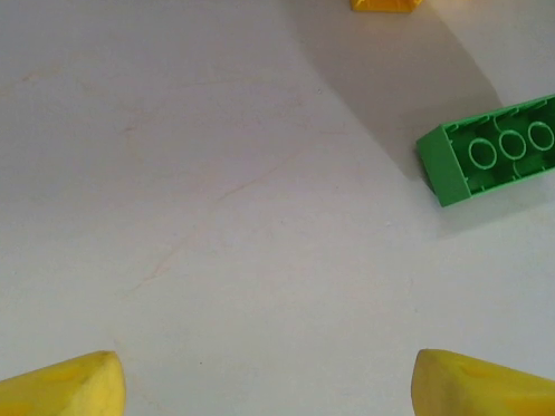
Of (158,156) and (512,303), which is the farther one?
(512,303)

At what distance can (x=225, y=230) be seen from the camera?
16.9 centimetres

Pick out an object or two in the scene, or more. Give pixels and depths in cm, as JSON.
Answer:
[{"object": "loose green brick", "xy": [500, 147], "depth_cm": 18.2}]

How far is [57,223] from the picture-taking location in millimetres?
154

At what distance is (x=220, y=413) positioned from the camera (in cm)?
15.4

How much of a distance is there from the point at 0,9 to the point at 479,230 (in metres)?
0.22

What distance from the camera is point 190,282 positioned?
0.528 feet

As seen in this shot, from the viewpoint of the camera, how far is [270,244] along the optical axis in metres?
0.17

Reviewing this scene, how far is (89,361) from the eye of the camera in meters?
0.08

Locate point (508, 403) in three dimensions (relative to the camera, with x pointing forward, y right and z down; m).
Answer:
(0.070, 0.036, 0.031)

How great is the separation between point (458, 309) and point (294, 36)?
0.14 meters

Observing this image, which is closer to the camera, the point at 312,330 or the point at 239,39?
the point at 312,330

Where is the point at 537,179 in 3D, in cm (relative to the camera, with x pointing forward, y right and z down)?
(21.2, 12.3, -1.4)

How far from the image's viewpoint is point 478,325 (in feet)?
0.61

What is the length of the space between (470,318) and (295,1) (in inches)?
6.26

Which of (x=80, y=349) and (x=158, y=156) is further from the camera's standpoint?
(x=158, y=156)

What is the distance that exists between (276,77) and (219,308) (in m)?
0.10

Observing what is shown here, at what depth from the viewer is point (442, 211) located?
0.20m
